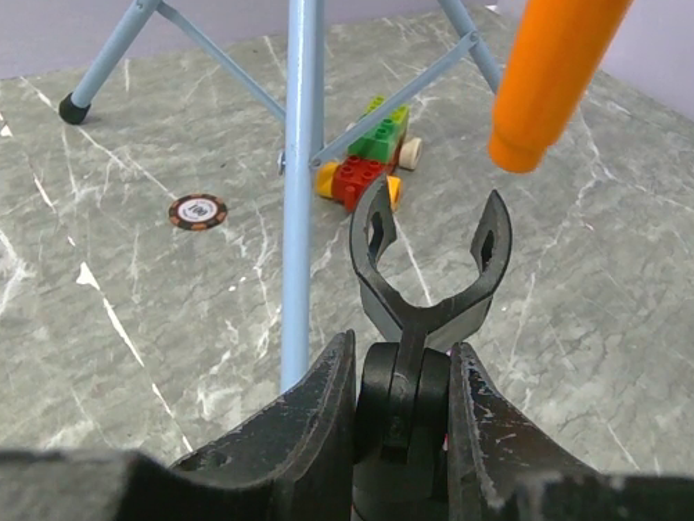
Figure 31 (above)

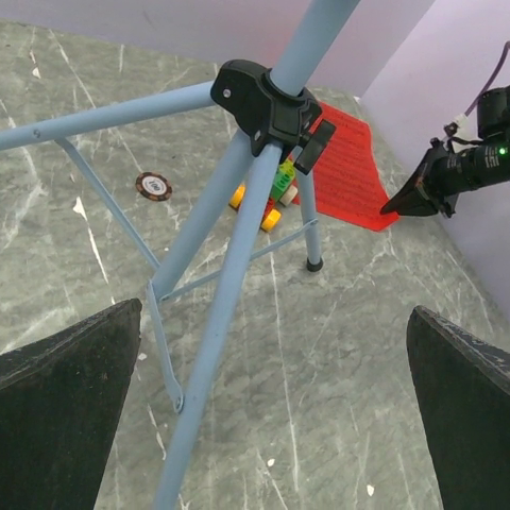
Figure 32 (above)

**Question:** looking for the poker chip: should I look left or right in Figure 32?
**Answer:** left

